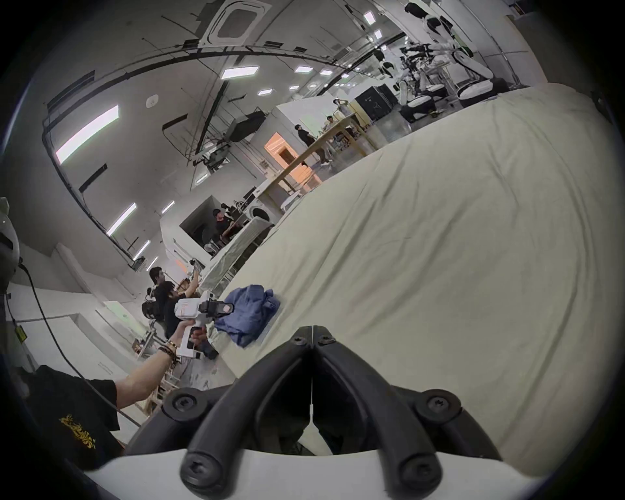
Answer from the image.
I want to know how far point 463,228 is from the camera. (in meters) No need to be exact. 0.2 meters
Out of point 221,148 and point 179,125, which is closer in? point 179,125
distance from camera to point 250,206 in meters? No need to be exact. 2.9 meters
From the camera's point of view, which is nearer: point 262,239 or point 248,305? point 248,305
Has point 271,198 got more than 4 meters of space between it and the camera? nope
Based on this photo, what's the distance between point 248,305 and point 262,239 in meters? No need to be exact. 1.9 meters
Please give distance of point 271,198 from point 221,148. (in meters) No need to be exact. 5.9 meters
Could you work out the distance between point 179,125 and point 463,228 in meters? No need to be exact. 8.1 meters
